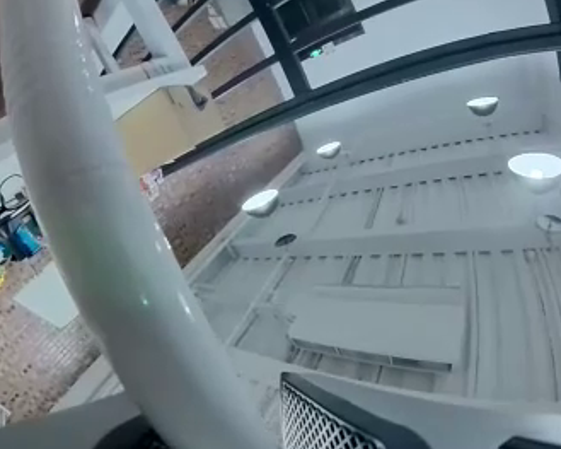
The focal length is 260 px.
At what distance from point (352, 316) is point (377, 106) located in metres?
4.907

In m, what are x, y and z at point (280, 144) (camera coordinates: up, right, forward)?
(2.175, 0.012, 6.847)

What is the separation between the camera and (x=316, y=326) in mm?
2392

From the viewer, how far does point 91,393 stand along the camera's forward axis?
252.6 cm

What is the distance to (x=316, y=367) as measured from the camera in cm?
233.5

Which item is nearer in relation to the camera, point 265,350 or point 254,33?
point 265,350

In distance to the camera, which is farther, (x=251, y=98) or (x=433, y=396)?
(x=251, y=98)

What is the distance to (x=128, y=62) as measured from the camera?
10.850 feet

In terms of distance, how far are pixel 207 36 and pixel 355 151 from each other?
14.184 feet

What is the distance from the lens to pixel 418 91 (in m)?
4.685

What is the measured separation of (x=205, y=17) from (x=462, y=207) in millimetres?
5945

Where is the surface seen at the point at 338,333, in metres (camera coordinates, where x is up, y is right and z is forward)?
(-0.980, 0.531, 2.196)

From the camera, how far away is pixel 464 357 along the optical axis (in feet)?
5.538

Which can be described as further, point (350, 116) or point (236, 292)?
point (350, 116)

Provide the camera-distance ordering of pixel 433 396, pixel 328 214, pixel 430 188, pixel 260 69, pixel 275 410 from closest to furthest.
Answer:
pixel 260 69
pixel 433 396
pixel 275 410
pixel 430 188
pixel 328 214

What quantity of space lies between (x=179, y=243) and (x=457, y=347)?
15.278 ft

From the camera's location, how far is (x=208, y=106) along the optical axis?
636mm

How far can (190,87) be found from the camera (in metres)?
0.569

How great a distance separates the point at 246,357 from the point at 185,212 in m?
3.309

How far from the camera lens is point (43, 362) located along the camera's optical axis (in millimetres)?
2170

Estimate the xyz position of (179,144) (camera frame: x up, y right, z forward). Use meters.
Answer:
(0.181, -0.222, 0.539)

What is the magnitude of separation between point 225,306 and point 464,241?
3373mm

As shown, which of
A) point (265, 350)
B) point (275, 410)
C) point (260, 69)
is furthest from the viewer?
point (265, 350)
